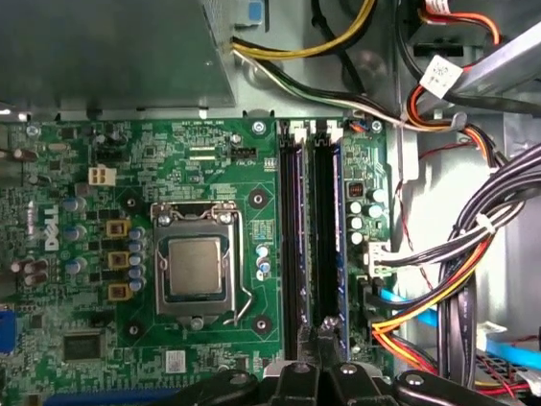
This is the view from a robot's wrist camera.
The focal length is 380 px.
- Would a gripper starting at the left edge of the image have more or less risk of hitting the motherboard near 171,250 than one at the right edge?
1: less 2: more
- 2
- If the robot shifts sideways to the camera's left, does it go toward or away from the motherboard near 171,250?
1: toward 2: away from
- 1
